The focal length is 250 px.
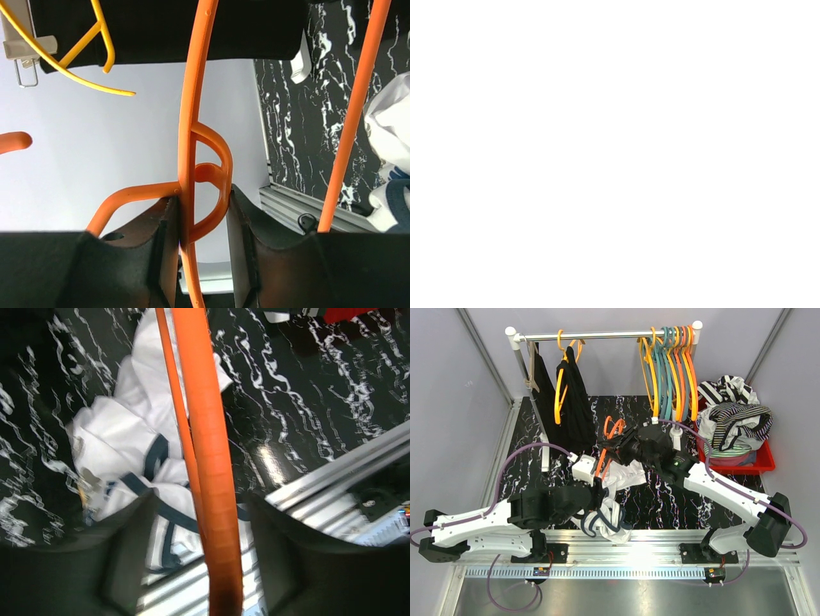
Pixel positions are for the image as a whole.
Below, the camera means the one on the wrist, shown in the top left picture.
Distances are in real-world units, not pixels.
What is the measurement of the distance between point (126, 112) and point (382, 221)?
56.6 cm

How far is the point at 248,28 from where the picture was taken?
1.076ft

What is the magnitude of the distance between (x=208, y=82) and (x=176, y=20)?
0.384 m

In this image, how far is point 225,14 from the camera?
31.0cm

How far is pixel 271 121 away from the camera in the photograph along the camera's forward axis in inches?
24.45

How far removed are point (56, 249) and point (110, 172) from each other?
65.3 cm

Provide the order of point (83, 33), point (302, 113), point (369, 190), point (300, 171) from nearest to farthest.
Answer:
1. point (83, 33)
2. point (369, 190)
3. point (302, 113)
4. point (300, 171)

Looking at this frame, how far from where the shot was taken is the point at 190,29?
0.311 m

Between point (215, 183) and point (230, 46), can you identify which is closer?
point (215, 183)

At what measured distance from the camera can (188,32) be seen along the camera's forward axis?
31.1 cm

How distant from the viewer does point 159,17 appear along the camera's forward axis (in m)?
0.300

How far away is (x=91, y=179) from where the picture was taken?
2.077 ft

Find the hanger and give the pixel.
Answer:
(192, 96)

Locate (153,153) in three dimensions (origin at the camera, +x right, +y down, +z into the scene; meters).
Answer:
(-0.144, -0.008, 0.668)

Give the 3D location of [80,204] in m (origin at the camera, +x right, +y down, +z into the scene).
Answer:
(-0.322, 0.121, 0.635)

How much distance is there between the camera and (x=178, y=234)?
0.250 feet

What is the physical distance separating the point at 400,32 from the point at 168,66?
1.603ft

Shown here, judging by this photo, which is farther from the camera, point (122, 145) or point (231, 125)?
point (231, 125)
